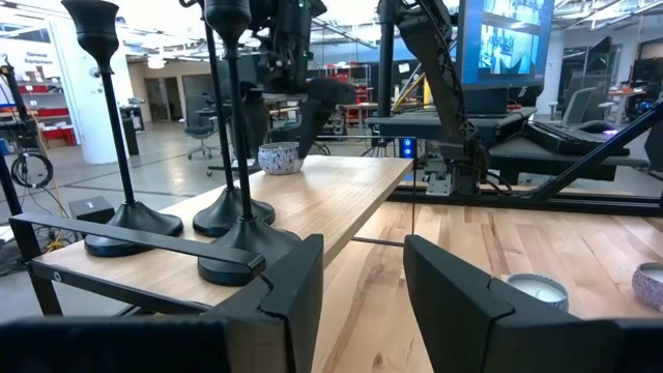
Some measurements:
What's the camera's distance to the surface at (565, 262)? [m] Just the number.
0.527
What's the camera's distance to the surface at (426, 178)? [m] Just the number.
0.878
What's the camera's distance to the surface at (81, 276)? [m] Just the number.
0.246
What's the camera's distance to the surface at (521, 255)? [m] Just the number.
0.553
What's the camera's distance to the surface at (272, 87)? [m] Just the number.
0.426
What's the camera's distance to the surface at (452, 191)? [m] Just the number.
0.812
